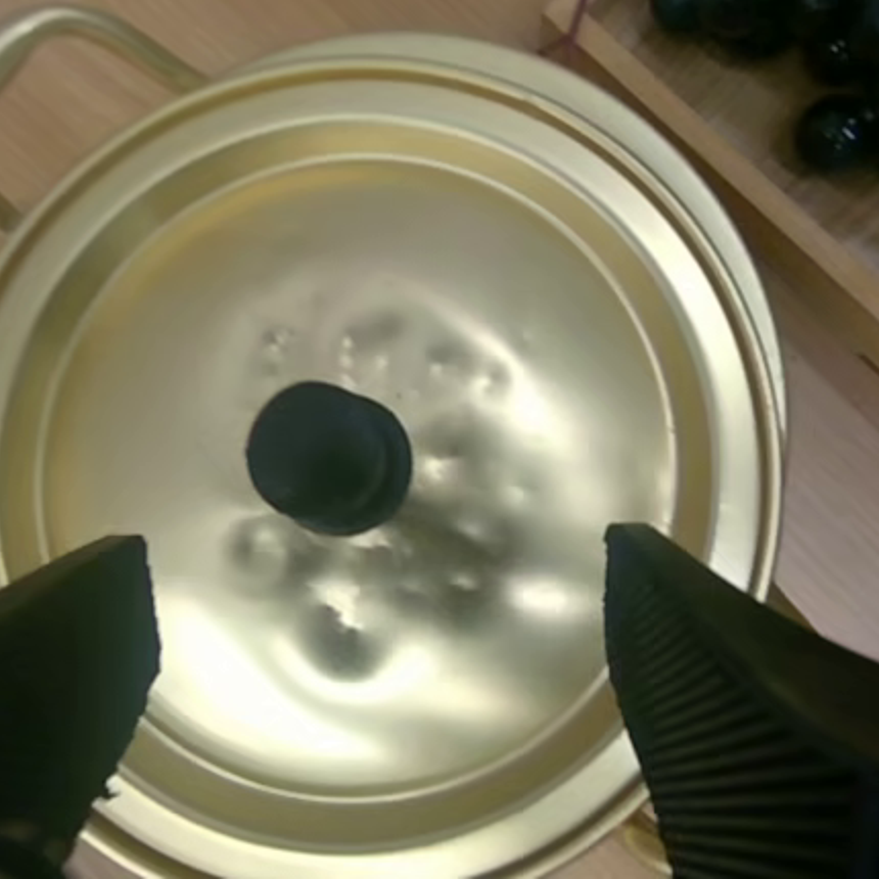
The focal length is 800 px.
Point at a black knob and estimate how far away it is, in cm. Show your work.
Position in the image: (332, 456)
Edges: (302, 527), (355, 396)
Span in pixels = √((355 − 302)² + (527 − 396)²) = 141 px
Physical span ≈ 2.4 cm
Distance from the camera = focal length × physical span / span in pixels = 800 × 2.4 / 141 = 13.6 cm
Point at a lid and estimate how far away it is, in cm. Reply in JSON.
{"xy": [479, 305], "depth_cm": 16.6}
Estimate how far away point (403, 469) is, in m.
0.15
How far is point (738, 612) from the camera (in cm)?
8.6
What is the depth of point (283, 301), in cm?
16.7
